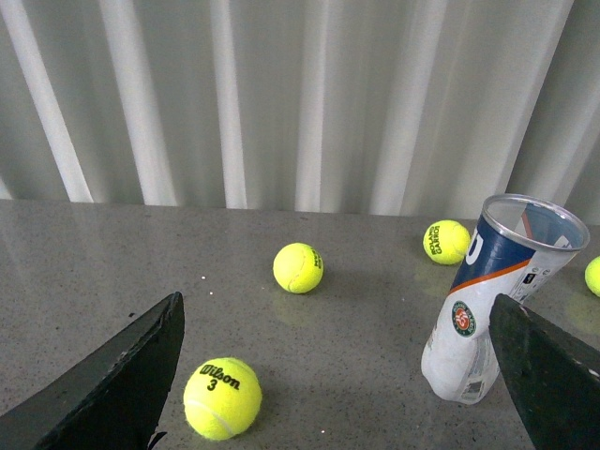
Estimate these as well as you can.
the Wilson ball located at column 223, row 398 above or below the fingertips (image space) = Below.
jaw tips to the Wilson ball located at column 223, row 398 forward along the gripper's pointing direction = 12 cm.
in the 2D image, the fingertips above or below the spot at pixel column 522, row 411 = Above.
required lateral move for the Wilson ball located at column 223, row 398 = Left.
